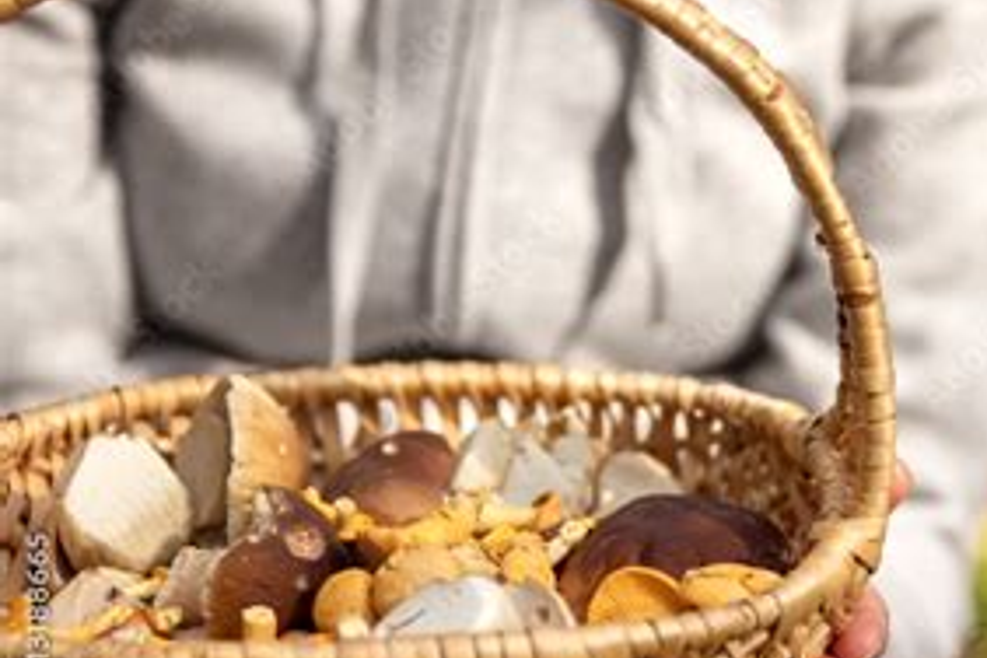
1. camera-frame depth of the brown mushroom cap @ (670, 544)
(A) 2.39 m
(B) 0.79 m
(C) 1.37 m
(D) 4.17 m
(C)
